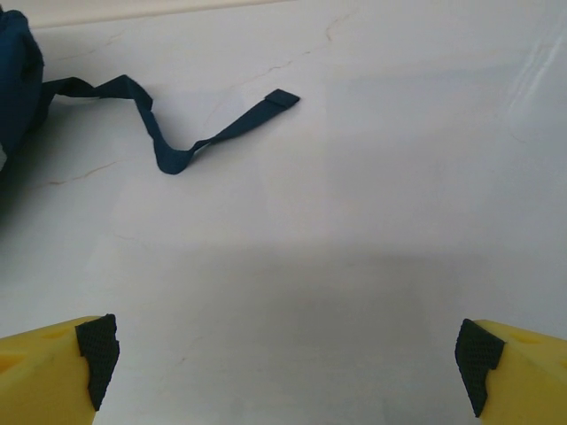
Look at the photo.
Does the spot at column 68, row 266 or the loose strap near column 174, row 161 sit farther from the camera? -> the loose strap near column 174, row 161
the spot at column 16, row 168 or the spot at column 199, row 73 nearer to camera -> the spot at column 16, row 168
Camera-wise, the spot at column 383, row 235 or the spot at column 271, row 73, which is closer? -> the spot at column 383, row 235
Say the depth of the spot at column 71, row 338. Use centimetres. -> 7.7 centimetres
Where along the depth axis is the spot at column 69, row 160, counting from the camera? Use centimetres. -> 25.2 centimetres
